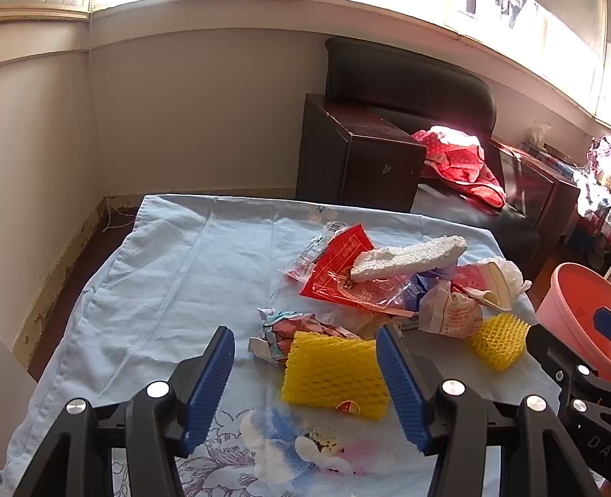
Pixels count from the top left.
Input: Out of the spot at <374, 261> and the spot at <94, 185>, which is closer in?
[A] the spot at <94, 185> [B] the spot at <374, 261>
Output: [B]
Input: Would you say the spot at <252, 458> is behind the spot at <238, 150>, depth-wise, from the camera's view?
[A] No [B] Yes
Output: [A]
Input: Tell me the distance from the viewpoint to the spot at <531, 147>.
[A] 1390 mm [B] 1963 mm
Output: [A]
